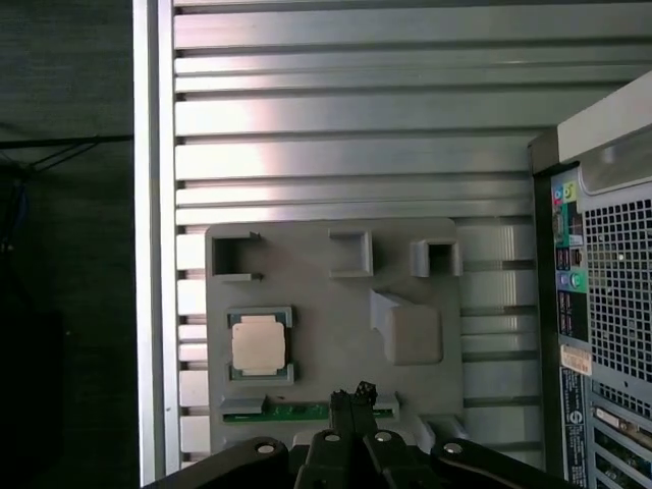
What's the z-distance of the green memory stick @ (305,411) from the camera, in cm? 33.0 centimeters
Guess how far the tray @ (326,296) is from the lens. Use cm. 34.7 centimeters
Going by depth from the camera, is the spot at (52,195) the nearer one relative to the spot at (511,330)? no
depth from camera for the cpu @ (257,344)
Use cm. 33.1 centimeters
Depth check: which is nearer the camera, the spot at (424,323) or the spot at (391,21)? the spot at (424,323)
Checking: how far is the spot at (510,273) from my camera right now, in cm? 35.3 centimeters
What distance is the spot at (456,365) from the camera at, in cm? 34.6 centimeters
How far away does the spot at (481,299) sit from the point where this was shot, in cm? 35.3 centimeters
